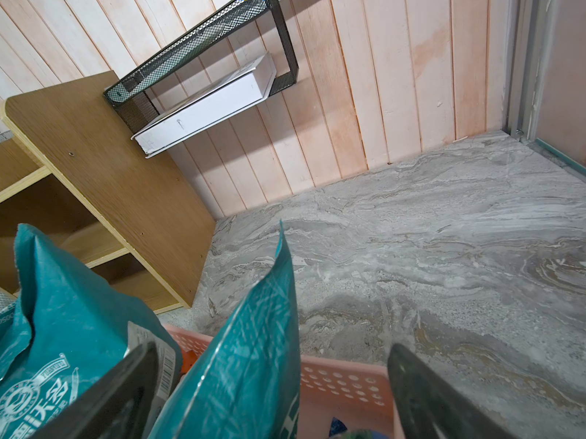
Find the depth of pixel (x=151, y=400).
81 millimetres
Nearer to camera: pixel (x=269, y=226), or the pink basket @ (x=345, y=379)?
The pink basket @ (x=345, y=379)
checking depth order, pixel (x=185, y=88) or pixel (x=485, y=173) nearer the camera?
Pixel (x=485, y=173)
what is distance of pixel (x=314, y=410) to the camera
282 millimetres
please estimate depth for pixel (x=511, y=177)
430 millimetres
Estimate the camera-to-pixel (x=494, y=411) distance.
243 millimetres
